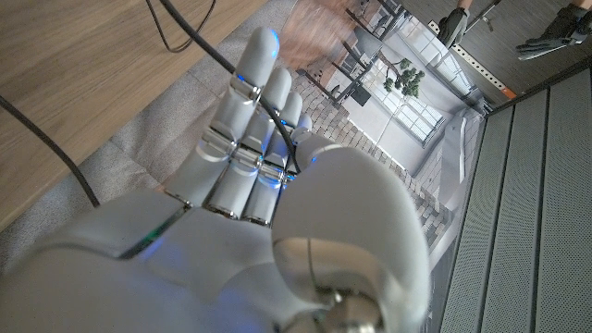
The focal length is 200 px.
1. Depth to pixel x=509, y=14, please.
1388 mm
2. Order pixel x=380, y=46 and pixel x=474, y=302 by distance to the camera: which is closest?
pixel x=380, y=46
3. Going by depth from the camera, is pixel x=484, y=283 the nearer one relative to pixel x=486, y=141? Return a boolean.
true
